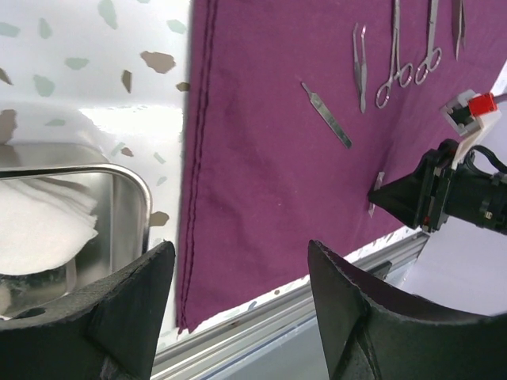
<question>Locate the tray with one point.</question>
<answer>column 131, row 206</answer>
